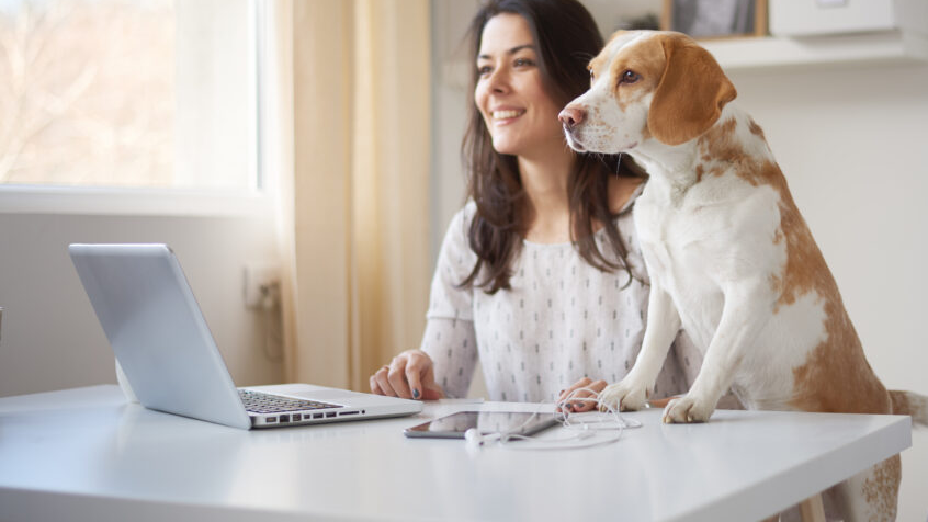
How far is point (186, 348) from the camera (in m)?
1.06
